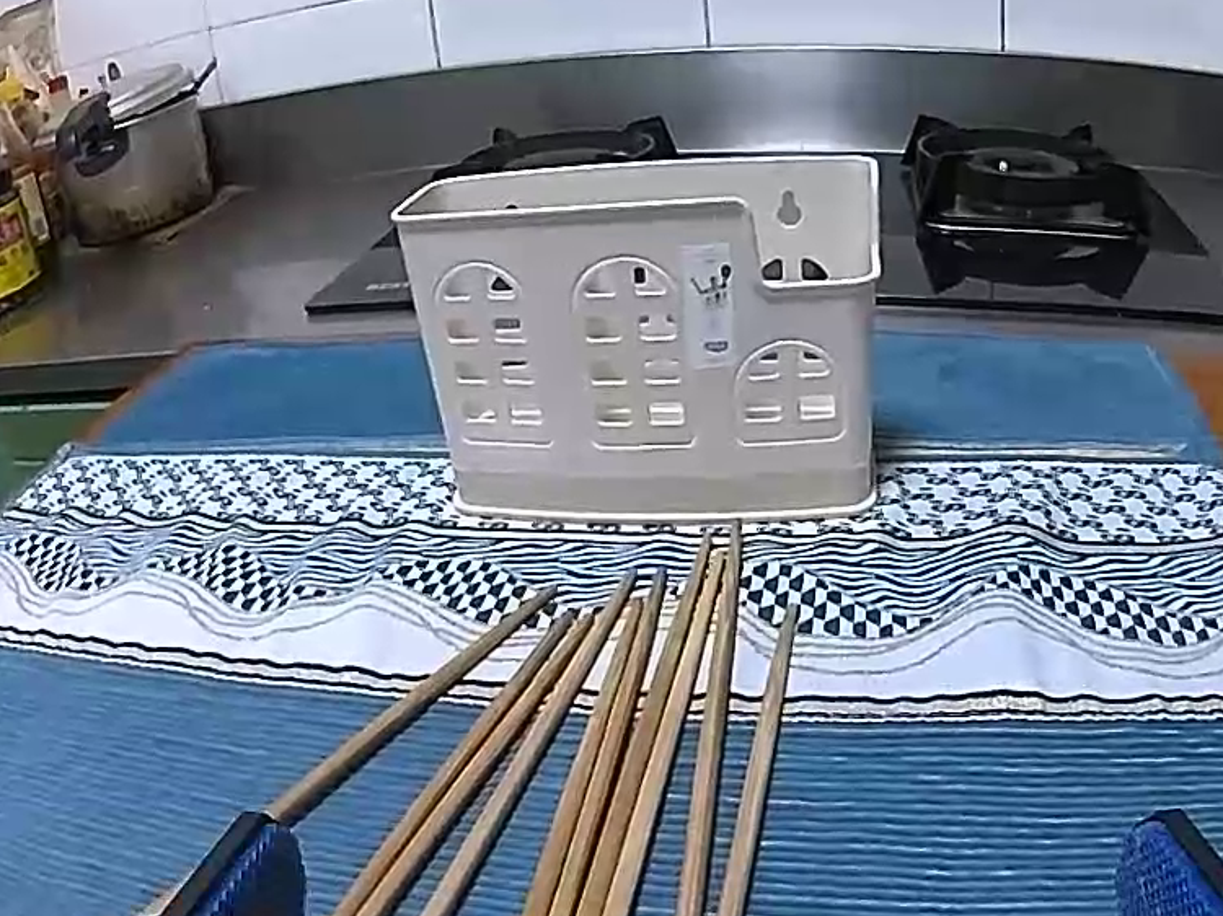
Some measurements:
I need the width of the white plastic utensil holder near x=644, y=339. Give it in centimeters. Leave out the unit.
18.7
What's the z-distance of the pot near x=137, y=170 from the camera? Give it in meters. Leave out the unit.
1.001
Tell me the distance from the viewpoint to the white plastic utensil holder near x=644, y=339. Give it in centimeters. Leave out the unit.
39.3
